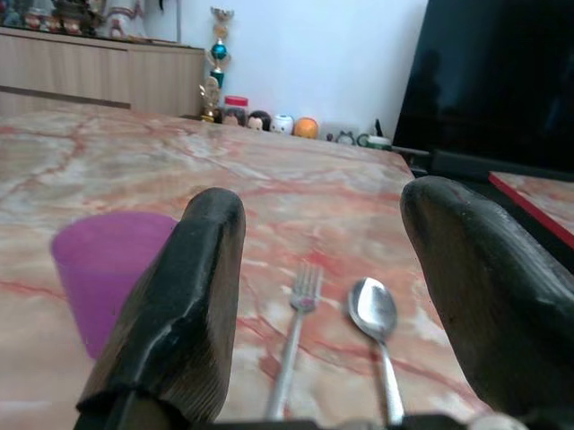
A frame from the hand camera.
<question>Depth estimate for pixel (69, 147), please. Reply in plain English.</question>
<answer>Pixel (69, 147) sits about 24.0 inches away.</answer>
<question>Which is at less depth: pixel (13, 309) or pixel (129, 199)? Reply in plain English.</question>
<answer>Pixel (13, 309), by the look of it.</answer>
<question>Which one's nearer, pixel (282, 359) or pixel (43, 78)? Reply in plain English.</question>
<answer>Pixel (282, 359) is the nearer one.</answer>
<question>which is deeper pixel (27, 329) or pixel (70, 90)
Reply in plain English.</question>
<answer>Pixel (70, 90) is the farther one.</answer>
